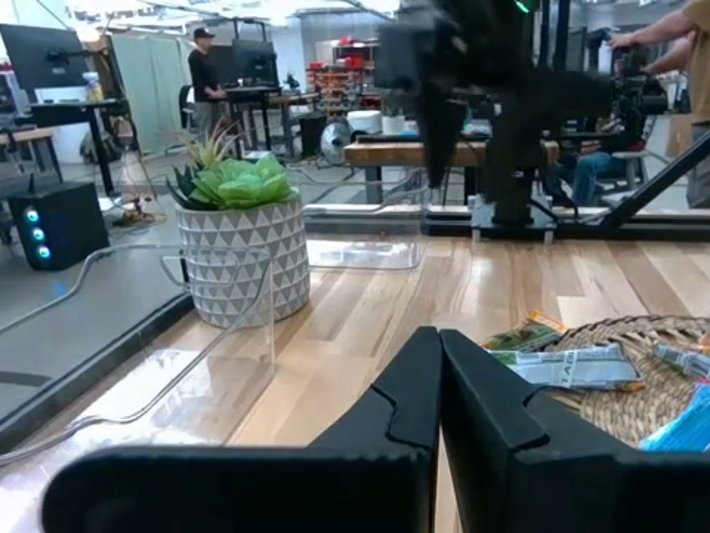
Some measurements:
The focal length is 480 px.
How much distance lies between point (340, 356) and point (305, 113), point to point in centimetres? A rough figure will do. Number only. 505
Give me the range from the camera to point (305, 113). Give it in centimetres. A rough figure will do. Number only. 517
what is distance between point (349, 151) and point (648, 382)
Give it in centimetres. A rough figure will do. Number only. 167
From the camera, how far is point (623, 419) in centimetres? A rough figure will do. Number only. 33
